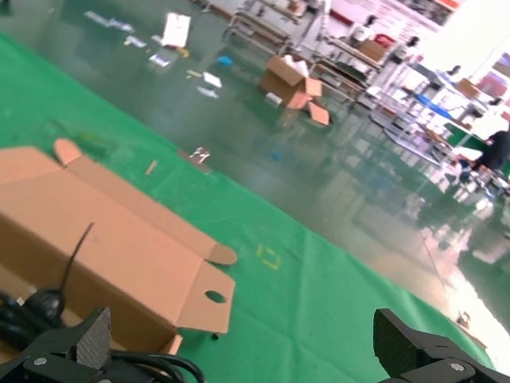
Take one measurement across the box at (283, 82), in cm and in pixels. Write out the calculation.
True span ~ 62.5 cm
Edges: (265, 72), (311, 99)
Span in pixels = sqrt((311 - 265)**2 + (99 - 72)**2) = 53 px
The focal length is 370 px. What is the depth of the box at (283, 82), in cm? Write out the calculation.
Depth = focal length * true span / span in pixels = 370 * 62.5 / 53 = 436.3 cm
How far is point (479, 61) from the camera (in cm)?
652.3
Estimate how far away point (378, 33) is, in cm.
675.7
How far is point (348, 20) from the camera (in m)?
6.815
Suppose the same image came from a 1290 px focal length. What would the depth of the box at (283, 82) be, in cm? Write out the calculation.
Depth = focal length * true span / span in pixels = 1290 * 62.5 / 53 = 1521.2 cm
